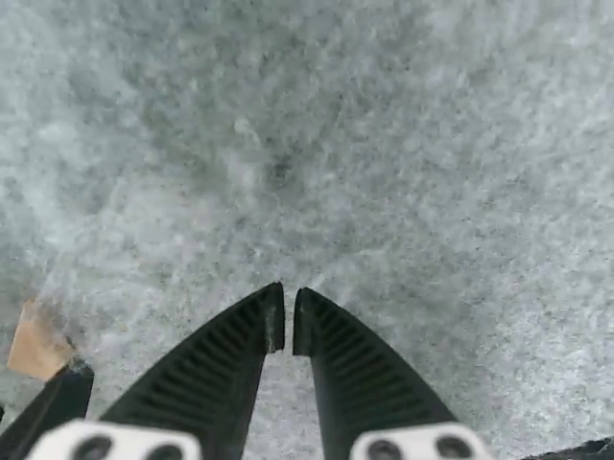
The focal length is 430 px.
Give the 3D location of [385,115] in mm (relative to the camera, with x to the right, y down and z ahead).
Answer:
(26, -34, 136)

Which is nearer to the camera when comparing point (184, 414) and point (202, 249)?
point (184, 414)

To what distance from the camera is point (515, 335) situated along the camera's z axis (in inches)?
6.55

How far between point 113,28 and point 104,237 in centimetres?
7.3

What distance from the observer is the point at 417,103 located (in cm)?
13.4

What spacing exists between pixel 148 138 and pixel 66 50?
1.38 inches

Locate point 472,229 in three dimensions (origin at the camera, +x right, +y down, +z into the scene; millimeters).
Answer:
(59, 2, 150)

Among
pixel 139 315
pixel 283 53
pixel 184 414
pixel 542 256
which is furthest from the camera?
pixel 139 315

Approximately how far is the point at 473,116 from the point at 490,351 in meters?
0.09

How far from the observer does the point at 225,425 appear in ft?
0.28

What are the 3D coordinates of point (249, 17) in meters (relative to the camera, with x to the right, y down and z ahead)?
(-0.015, -0.061, 0.128)

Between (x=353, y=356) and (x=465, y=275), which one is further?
(x=465, y=275)

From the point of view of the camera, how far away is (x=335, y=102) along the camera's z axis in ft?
0.44

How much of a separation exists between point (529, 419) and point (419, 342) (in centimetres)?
6.0

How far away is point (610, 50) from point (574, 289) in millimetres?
81

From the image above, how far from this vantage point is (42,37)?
13.5 centimetres

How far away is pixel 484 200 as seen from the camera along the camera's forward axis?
0.15 meters

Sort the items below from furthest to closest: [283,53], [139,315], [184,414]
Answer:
[139,315] > [283,53] > [184,414]

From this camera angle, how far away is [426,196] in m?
0.15

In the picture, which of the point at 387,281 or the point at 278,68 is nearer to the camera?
the point at 278,68

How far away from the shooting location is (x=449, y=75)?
130 millimetres

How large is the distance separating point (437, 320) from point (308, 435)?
0.08m

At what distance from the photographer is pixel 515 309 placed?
162 millimetres
